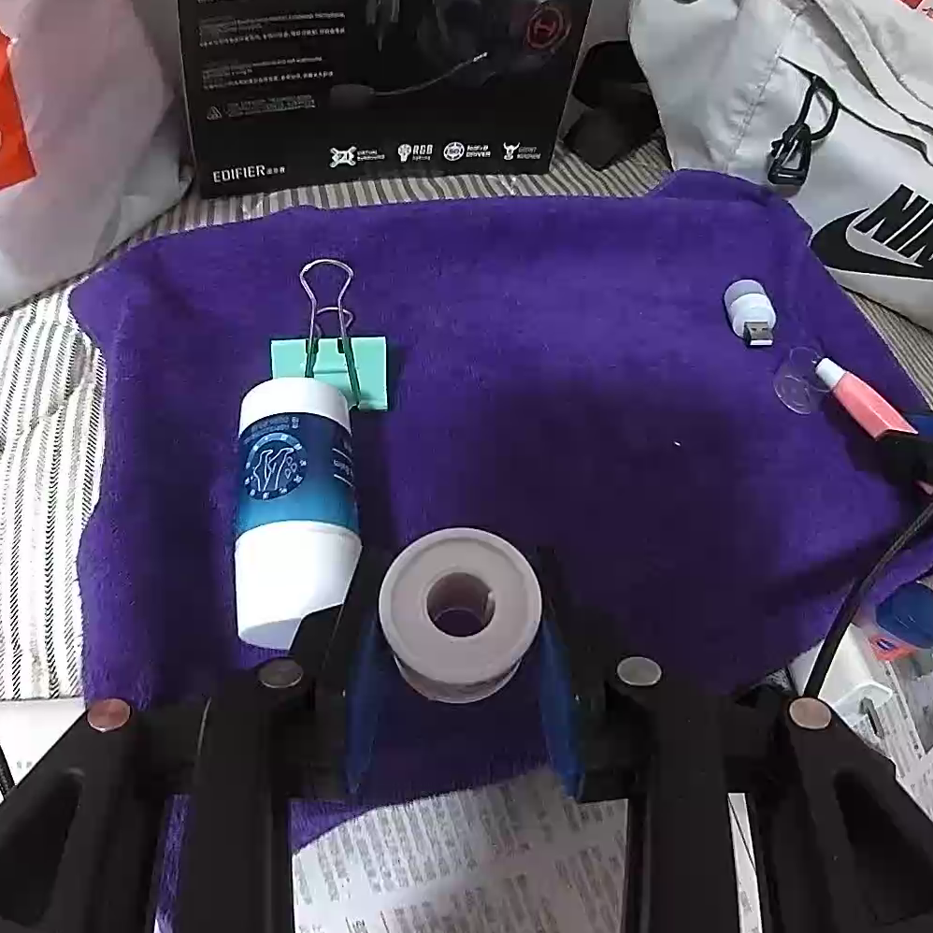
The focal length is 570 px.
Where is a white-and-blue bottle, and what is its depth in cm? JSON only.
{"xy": [295, 508], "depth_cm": 14.5}
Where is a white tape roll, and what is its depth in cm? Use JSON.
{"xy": [462, 615], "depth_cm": 11.3}
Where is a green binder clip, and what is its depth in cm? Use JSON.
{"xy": [331, 363], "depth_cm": 19.9}
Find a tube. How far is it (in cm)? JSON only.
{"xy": [854, 400], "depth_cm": 19.7}
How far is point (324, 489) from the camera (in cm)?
15.2
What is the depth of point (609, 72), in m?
0.350
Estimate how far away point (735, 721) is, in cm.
6.7
